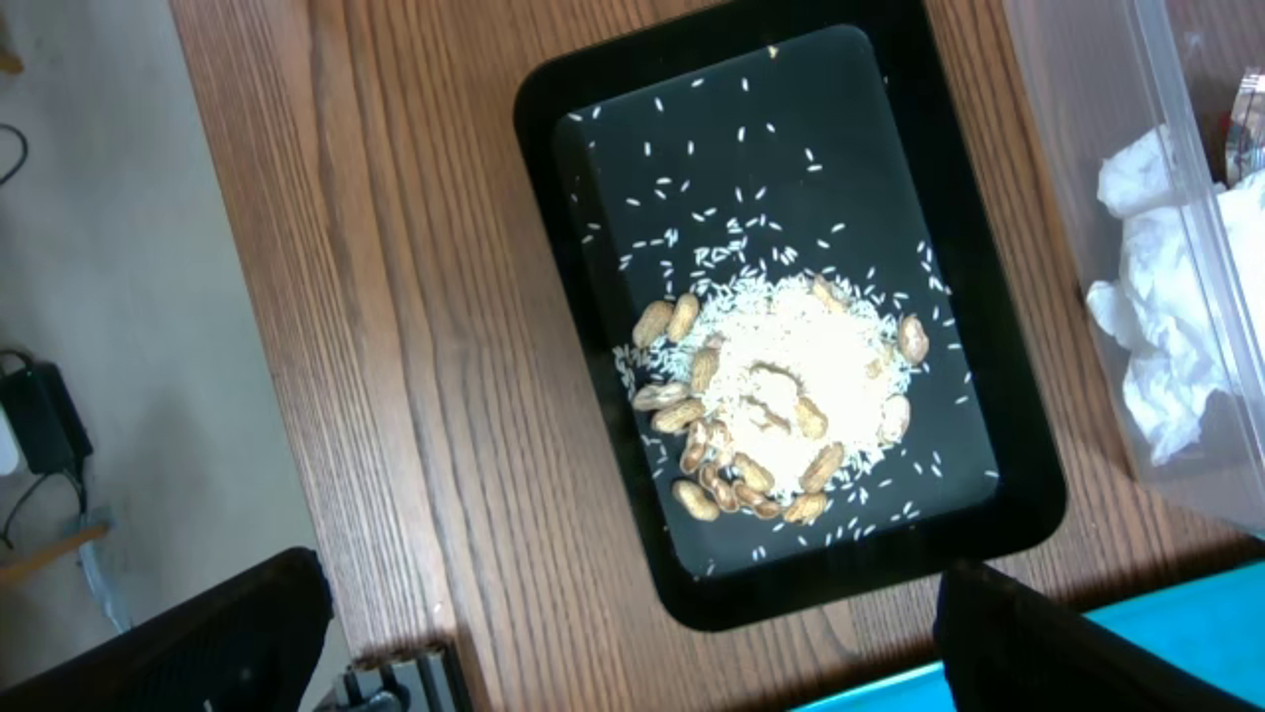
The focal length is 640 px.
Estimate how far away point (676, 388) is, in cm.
32.1
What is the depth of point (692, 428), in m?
0.321
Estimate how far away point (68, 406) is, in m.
1.207
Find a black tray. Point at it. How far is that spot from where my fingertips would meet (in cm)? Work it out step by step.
Where the fingertips would meet: pixel (627, 585), depth ~ 9.5 cm
Black tray: pixel (850, 91), depth ~ 31.7 cm
Forward = object depth - fingertip depth = 31.7 - 9.5 = 22.2 cm
Right of the fingertips ~ 10.8 cm
Down from the fingertips ~ -16.6 cm
Total distance = sqrt(forward**2 + right**2 + down**2) = sqrt(22.2**2 + 10.8**2 + (-16.6)**2) = 29.7 cm
